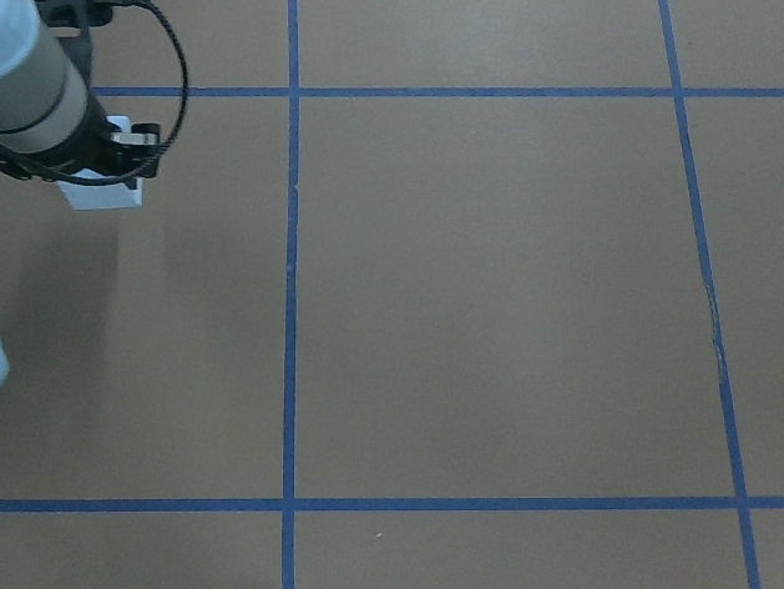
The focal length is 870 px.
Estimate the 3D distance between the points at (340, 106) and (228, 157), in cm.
12.7
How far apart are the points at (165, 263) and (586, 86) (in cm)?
46.6
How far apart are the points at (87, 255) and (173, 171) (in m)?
0.117
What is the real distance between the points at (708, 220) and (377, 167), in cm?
32.8
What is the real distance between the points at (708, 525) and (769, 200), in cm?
31.8
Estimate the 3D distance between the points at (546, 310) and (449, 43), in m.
0.298
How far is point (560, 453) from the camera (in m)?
0.778
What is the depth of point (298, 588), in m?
0.734
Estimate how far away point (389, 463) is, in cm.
77.2
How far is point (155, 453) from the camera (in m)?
0.769
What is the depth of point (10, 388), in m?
0.786
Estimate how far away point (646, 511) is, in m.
0.760
